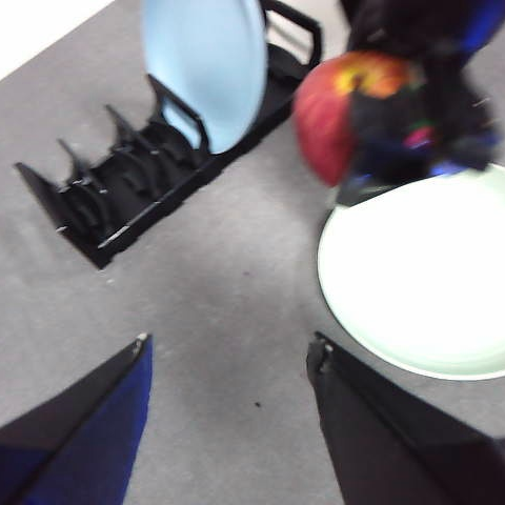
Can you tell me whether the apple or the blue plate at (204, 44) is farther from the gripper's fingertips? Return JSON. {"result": "blue plate"}
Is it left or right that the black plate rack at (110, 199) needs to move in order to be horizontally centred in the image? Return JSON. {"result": "right"}
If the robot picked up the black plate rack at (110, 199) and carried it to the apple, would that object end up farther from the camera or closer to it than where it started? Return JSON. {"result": "closer"}
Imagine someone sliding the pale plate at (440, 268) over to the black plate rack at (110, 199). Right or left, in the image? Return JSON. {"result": "left"}
